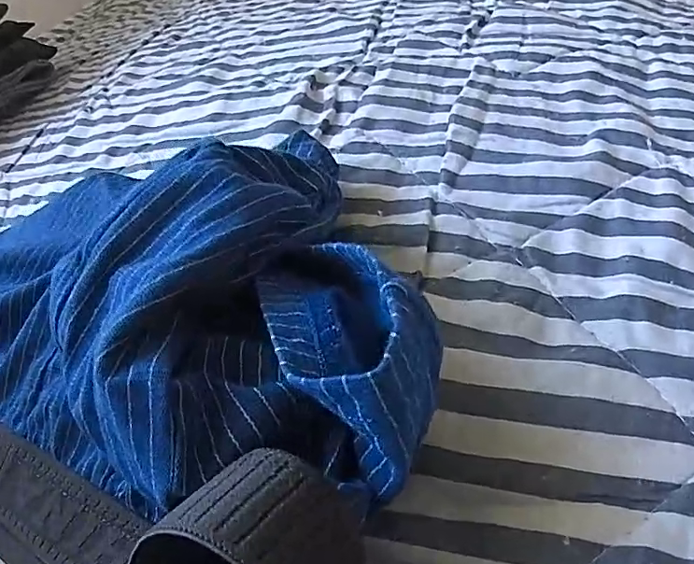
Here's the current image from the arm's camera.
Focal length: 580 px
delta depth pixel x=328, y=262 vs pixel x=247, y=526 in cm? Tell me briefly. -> 6.9 cm more distance.
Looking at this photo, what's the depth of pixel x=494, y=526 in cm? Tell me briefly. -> Pixel x=494, y=526 sits about 13.0 cm away.
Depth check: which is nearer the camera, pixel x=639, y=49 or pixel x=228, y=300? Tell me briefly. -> Pixel x=228, y=300 is nearer the lens.
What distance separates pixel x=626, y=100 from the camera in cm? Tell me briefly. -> 26.2 cm or so.
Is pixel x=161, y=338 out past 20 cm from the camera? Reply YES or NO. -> NO
